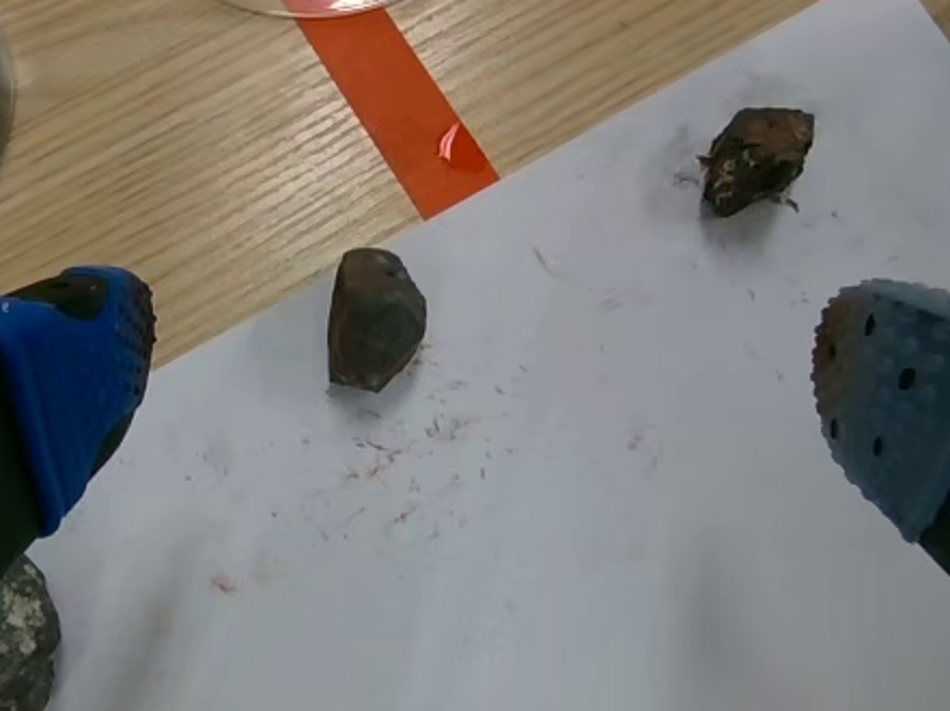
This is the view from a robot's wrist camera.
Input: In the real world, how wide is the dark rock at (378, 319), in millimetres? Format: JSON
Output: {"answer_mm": 18}
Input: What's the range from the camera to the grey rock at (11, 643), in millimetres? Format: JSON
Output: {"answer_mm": 143}
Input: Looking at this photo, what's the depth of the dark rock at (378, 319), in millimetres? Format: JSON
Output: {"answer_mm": 160}
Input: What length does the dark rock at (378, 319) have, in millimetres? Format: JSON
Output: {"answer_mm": 28}
